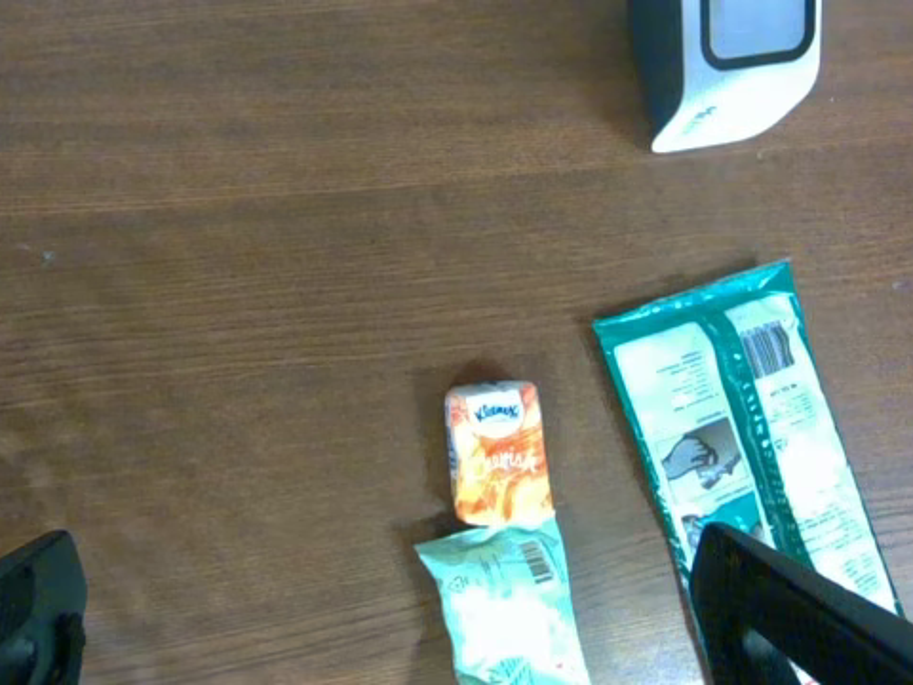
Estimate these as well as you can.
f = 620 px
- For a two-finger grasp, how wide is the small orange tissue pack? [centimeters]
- Approximately 5.4 cm
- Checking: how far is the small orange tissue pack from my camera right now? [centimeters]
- Approximately 34.8 cm
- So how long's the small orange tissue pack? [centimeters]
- Approximately 7.7 cm
